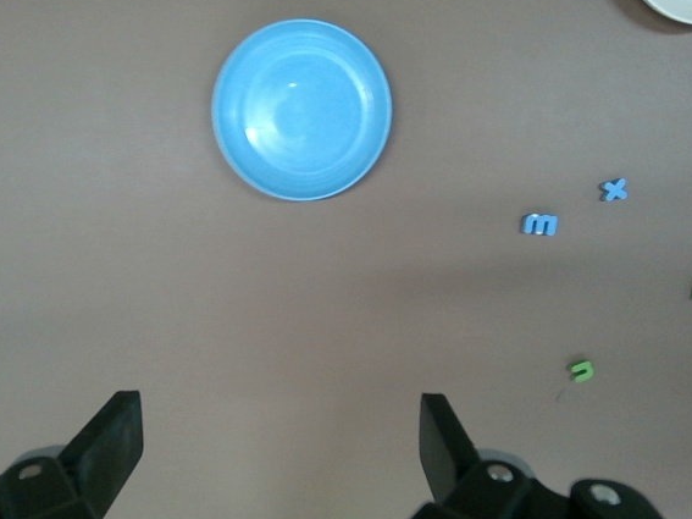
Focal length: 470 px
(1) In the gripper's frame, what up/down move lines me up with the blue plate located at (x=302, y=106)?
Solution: up 18.3 cm
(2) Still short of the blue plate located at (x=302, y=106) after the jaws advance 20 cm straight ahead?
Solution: yep
